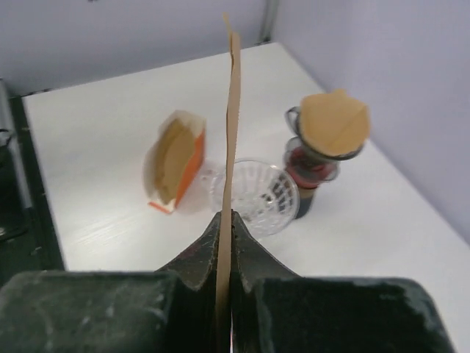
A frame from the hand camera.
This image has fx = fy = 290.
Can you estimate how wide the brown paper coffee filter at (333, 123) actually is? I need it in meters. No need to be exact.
0.10 m.
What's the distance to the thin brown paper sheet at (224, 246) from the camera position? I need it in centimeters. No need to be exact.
10 cm.
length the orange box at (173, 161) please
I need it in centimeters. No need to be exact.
19 cm.
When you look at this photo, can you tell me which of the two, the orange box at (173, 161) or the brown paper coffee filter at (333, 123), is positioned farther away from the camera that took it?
The orange box.
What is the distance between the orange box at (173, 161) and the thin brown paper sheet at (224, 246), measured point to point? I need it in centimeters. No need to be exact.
44 cm.
